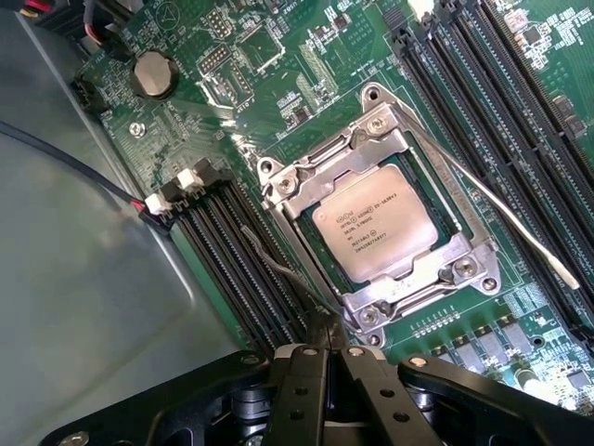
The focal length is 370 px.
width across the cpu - 1.7 inches
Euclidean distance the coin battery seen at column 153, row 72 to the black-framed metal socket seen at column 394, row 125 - 4.5 inches
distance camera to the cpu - 6.1 inches
